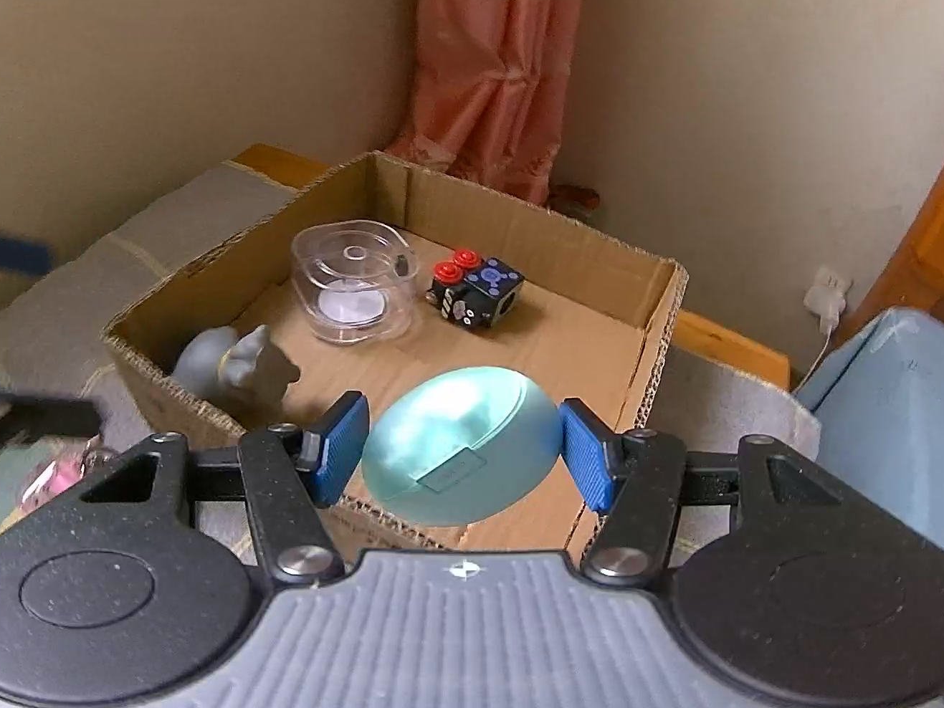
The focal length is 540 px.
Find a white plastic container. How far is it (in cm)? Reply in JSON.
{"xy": [353, 271], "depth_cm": 31.8}
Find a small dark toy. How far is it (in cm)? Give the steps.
Location: (472, 290)
Endpoints: (461, 325), (483, 259)
Size in pixels = √((483 - 461)² + (325 - 259)²) = 70 px
Real size ≈ 4.8 cm
Depth = focal length × real size / size in pixels = 540 × 4.8 / 70 = 37.0 cm
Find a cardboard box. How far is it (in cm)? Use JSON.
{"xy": [588, 329], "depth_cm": 37.4}
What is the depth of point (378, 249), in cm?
33.9
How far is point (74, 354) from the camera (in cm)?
29.9
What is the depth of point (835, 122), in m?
0.78
